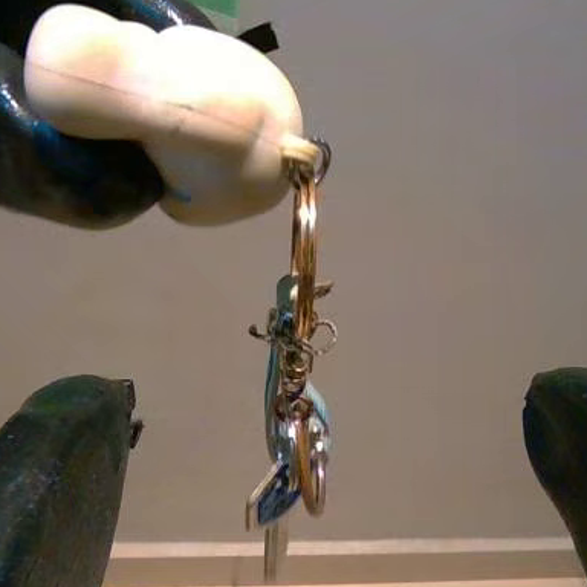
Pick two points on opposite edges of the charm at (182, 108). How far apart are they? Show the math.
True span: about 3.8 cm
Endpoints: (53, 8), (288, 191)
Span in the image = sqrt((288 - 53)^2 + (191 - 8)^2) = 298 px
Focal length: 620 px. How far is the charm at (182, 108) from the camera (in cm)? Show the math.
Depth = focal length * true span / span in the image = 620 * 3.8 / 298 = 7.9 cm
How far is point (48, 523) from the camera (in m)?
0.07
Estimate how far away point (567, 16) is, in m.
0.38
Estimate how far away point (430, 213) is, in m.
0.48
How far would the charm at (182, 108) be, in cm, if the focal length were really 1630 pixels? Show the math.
Depth = focal length * true span / span in the image = 1630 * 3.8 / 298 = 20.8 cm
